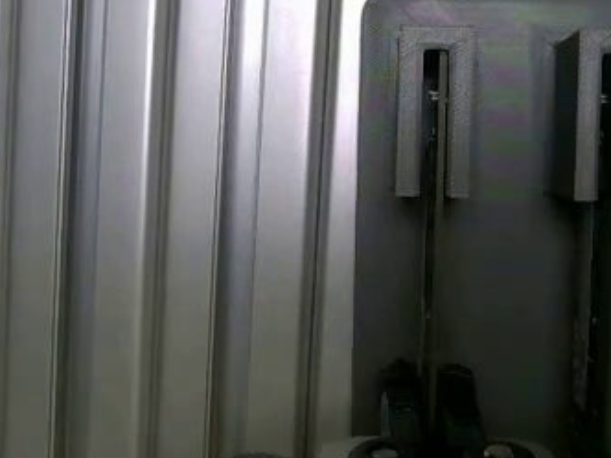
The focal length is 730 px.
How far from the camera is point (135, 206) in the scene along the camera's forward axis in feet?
0.605

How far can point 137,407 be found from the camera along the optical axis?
0.621 feet

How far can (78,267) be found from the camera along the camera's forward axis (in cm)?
19.0

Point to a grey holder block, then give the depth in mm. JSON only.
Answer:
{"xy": [514, 337], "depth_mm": 164}

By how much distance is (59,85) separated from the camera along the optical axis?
18.4cm

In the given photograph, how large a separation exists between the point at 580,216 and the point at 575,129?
2.6 centimetres

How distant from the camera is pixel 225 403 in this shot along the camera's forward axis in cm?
18.8

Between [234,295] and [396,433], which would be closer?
[396,433]

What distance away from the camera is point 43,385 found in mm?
191

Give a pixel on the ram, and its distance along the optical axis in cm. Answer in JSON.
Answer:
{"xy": [429, 263], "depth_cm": 15.9}

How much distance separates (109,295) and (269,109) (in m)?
0.062

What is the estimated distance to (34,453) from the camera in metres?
0.194

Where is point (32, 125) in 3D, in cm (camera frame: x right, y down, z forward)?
(-6.8, -2.6, 18.6)

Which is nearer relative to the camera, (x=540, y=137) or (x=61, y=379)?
(x=540, y=137)

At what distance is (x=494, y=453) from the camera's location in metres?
0.110

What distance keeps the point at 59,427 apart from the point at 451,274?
4.22 inches

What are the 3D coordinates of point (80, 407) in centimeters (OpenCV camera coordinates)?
(-5.7, 4.5, 19.2)

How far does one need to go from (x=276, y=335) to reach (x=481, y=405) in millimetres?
52

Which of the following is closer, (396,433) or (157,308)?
(396,433)
